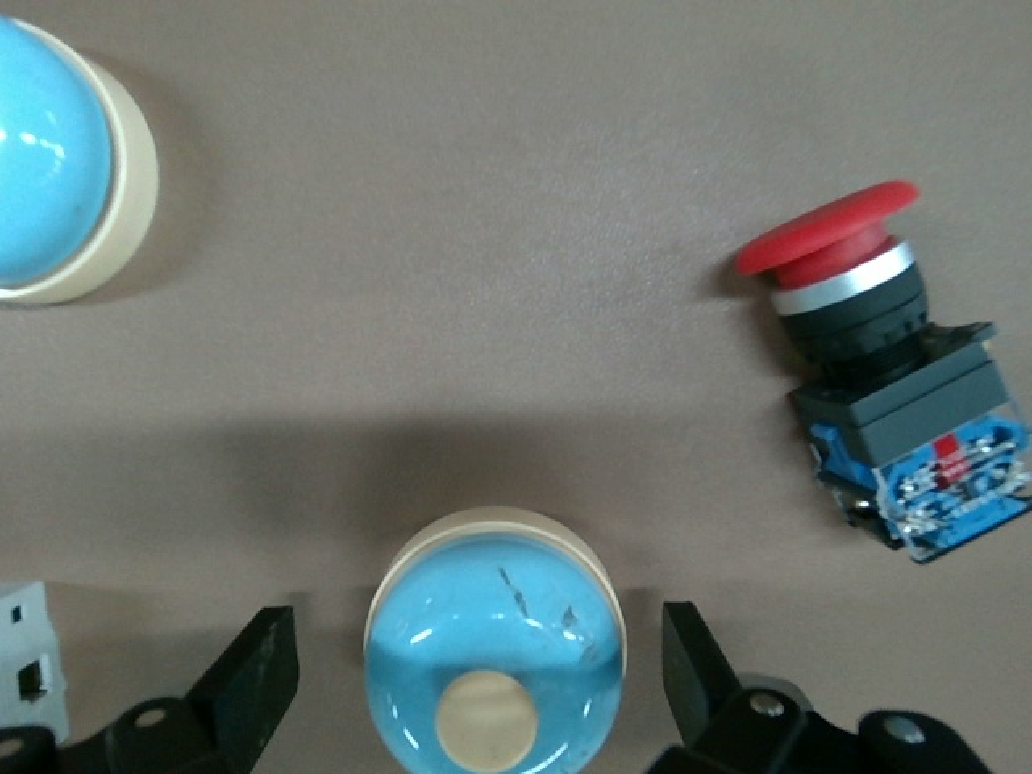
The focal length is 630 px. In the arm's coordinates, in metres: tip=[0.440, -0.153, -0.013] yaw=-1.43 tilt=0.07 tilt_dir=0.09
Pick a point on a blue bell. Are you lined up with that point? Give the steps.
Blue bell: pixel (495, 653)
Going straight down, the gripper lands at: (478, 616)
Gap right in the picture: about 0.006 m
Gap up in the picture: about 0.008 m (measured in the arm's xy plane; from this camera angle, the point appears below the landing spot)
Picture right, in the arm's axes = (cos(yaw), sin(yaw)) = (cos(-1.43), sin(-1.43)) = (0.140, -0.990)
Picture up, in the arm's axes = (-sin(yaw), cos(yaw)) = (0.990, 0.140)
Move = gap right * picture right + gap up * picture up = 0.006 * (0.140, -0.990) + 0.008 * (0.990, 0.140) = (0.009, -0.005) m
Goal = tip + move = (0.440, -0.153) + (0.009, -0.005) = (0.449, -0.158) m
Distance to move = sqrt(0.009^2 + (-0.005)^2) = 0.010 m
Lined up (within 0.02 m)? 0.010 < 0.02, so yes
